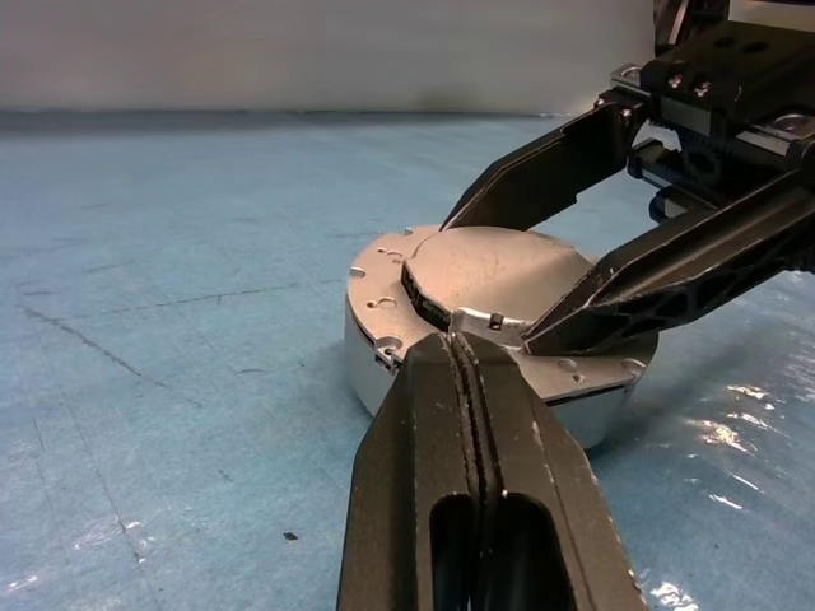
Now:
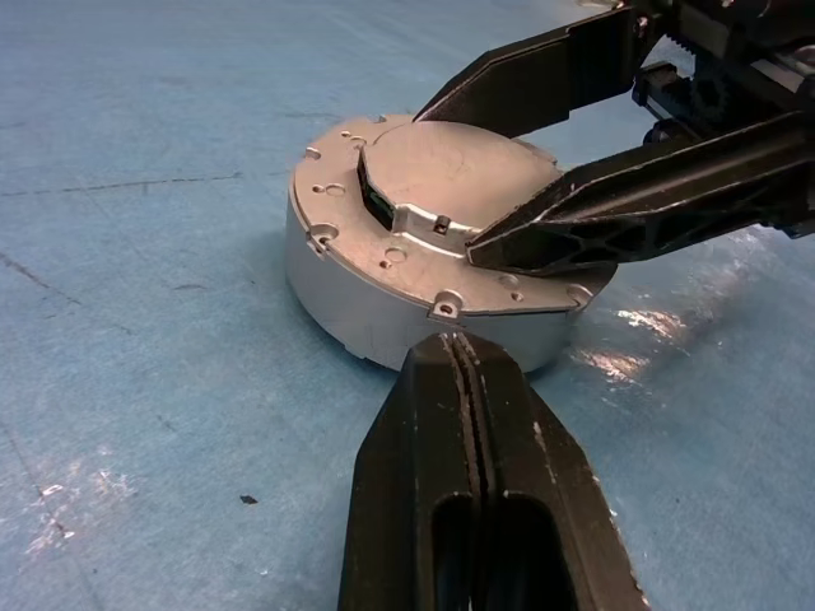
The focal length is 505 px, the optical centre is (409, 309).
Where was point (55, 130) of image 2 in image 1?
[153, 263]
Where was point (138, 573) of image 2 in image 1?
[194, 592]
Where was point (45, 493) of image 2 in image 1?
[126, 527]
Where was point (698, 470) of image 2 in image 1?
[740, 517]
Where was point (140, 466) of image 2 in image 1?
[202, 509]
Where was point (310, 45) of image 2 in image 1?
[357, 182]
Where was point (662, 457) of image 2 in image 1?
[698, 505]
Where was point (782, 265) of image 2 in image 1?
out of view
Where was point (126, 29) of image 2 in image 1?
[211, 187]
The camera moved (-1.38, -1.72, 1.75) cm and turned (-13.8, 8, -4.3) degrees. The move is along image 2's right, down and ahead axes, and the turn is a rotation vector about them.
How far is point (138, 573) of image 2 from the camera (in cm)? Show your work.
Match in image 1: (194, 592)
Lens distortion: small
With the camera's turn undone = (194, 592) rotated by (13.8, -8, 4.3) degrees = (115, 444)
Parallax in y = 444 - 573 = -129 px
Pixels from centre = 444 - 309 = 135 px
Depth = (focal length * move down - pixels from centre * move ahead) / parallax = (505 * (-1.72) - 135 * 1.75) / (-129) = (-868.6 - 236.25) / (-129) = -1104.85 / (-129) = 8.6 cm
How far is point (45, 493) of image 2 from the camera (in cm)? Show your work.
Match in image 1: (126, 527)
Lens distortion: small
With the camera's turn undone = (126, 527) rotated by (13.8, -8, 4.3) degrees = (37, 383)
Parallax in y = 383 - 493 = -110 px
Pixels from centre = 383 - 309 = 74 px
Depth = (focal length * move down - pixels from centre * move ahead) / parallax = (505 * (-1.72) - 74 * 1.75) / (-110) = (-868.6 - 129.5) / (-110) = -998.1 / (-110) = 9.1 cm
